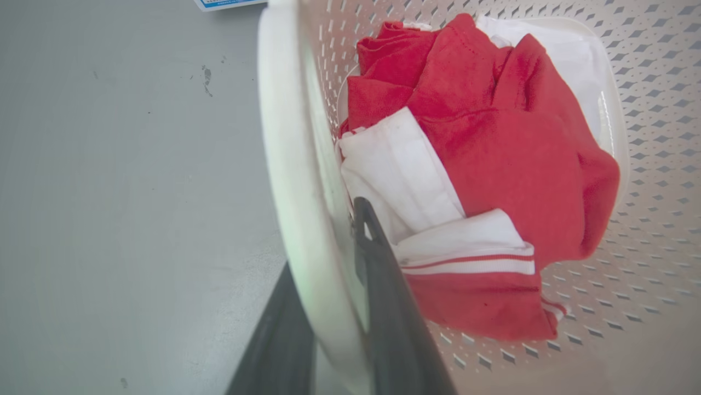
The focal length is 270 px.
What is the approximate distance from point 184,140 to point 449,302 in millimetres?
359

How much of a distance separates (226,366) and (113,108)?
36.9 centimetres

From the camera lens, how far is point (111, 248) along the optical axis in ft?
1.116

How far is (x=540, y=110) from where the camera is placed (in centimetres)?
14.6

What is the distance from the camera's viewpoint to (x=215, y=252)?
338 mm

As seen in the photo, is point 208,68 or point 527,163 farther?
point 208,68

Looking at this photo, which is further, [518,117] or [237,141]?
[237,141]

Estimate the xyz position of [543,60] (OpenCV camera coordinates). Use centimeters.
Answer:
(12.3, -8.2, 16.6)

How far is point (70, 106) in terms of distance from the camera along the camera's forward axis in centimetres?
34.6

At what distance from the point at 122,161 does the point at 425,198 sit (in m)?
0.398

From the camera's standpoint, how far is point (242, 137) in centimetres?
34.8

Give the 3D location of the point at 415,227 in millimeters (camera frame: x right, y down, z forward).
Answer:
(37, 21, 148)

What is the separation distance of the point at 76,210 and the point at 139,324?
6.88 inches

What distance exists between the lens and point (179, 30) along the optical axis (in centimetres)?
34.8

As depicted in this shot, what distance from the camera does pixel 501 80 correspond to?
0.530ft

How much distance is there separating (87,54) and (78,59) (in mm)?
16

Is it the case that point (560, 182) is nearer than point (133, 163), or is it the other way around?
point (560, 182)

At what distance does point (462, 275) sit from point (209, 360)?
348 millimetres

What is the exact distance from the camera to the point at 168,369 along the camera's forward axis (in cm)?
33.3

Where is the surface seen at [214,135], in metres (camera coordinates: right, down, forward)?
(-0.175, -0.070, 0.347)

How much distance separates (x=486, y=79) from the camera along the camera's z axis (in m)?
0.165
